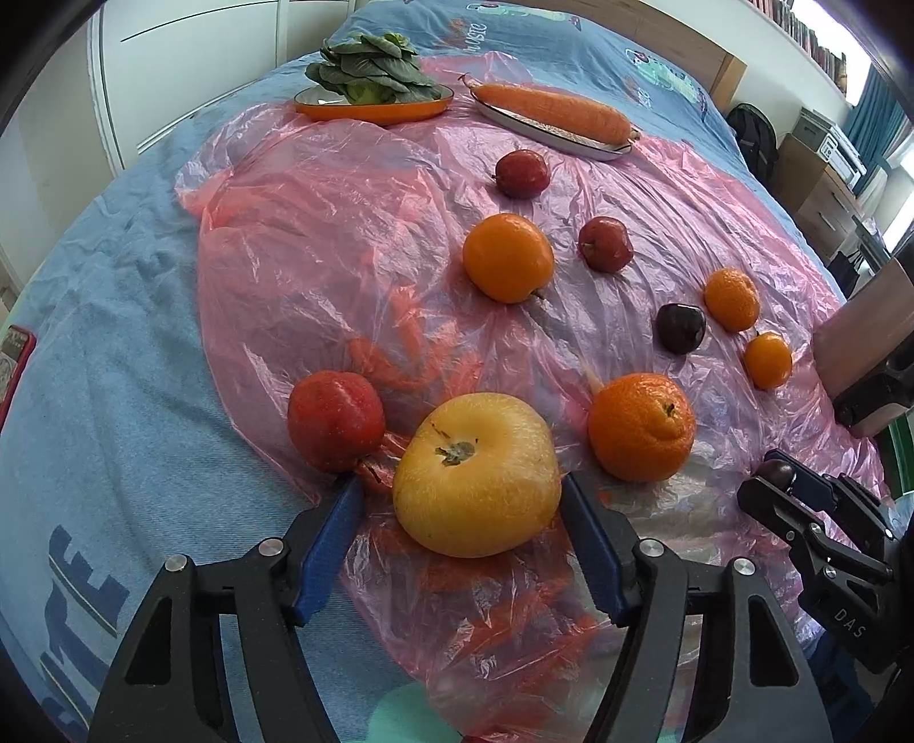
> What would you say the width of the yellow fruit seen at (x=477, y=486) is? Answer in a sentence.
The width across the yellow fruit seen at (x=477, y=486) works out to 4.7 cm.
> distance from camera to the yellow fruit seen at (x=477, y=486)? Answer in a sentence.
By my estimate, the yellow fruit seen at (x=477, y=486) is 8.5 cm from the camera.
